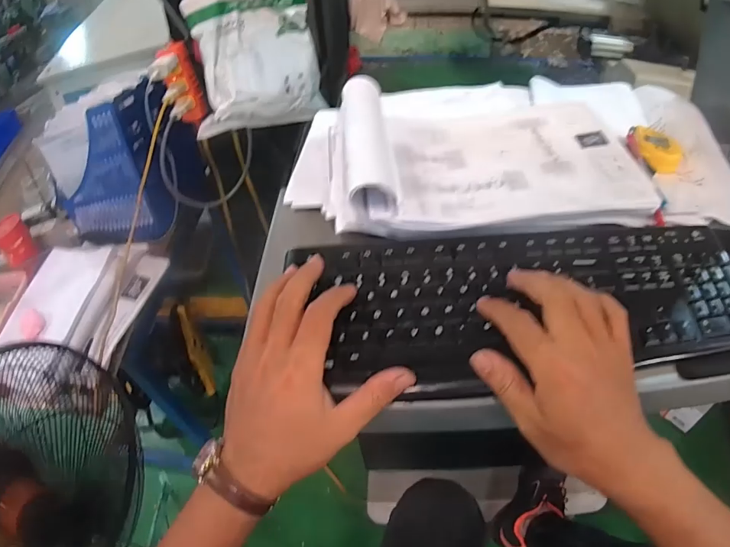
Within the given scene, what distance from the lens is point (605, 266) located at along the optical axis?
38.2 centimetres

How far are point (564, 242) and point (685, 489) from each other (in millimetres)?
241

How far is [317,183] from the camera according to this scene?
50.0 centimetres

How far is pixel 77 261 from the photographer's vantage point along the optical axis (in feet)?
2.762

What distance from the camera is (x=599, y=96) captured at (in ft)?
1.950

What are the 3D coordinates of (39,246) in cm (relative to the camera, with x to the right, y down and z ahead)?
(-76.3, -6.6, 90.7)

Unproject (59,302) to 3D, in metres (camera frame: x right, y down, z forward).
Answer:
(-0.599, 0.052, 0.777)

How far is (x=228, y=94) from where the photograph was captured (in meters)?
0.687

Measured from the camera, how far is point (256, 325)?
0.351m

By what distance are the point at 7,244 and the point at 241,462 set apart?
89.5 cm

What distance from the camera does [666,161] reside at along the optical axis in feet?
1.571

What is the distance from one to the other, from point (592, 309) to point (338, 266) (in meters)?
0.213

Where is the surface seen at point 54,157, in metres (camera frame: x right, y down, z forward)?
(-0.681, -0.252, 0.840)

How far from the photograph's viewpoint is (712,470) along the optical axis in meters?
1.063

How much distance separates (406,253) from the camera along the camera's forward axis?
412 millimetres
